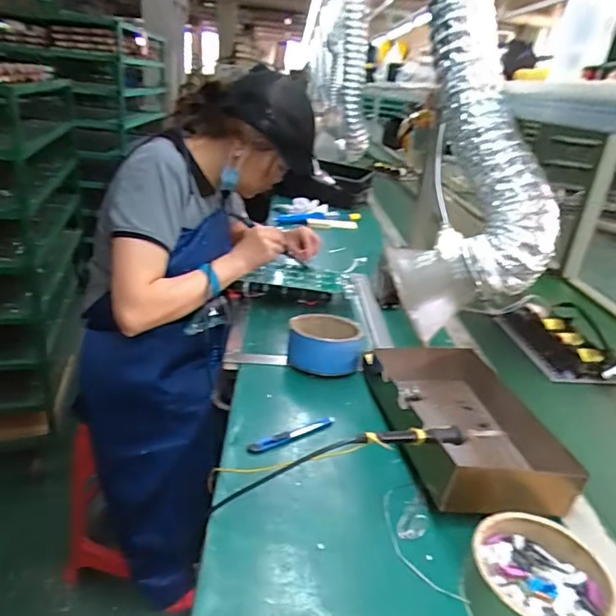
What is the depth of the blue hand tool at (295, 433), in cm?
64.5
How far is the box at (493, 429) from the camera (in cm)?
64.4
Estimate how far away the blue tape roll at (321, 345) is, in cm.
82.6
